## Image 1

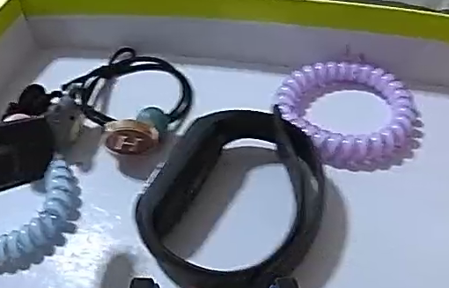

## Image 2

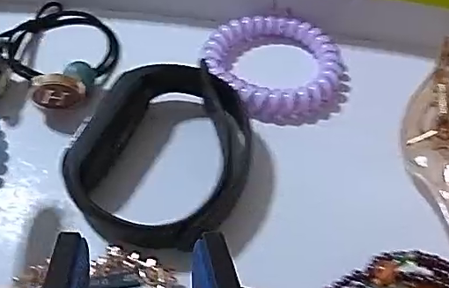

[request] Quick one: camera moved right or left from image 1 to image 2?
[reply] Right
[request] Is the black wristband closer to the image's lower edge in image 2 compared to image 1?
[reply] No
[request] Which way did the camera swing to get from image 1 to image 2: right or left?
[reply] Right
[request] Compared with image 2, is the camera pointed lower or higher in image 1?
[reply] Higher
